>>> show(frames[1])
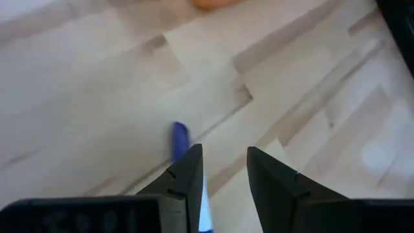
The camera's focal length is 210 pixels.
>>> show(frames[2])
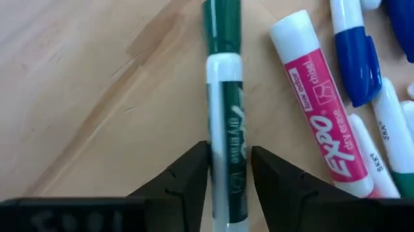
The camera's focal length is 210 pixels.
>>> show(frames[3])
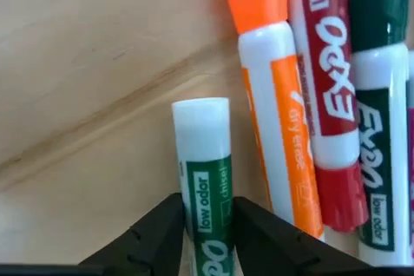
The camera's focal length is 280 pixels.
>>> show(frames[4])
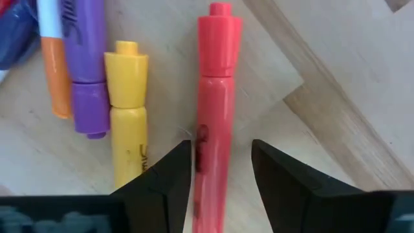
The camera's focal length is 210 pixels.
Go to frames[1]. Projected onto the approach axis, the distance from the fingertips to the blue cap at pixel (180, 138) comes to 49 mm.
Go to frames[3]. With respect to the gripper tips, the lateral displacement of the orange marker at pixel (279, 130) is 21 mm right.
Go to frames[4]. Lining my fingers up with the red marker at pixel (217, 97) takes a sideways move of 6 mm left.
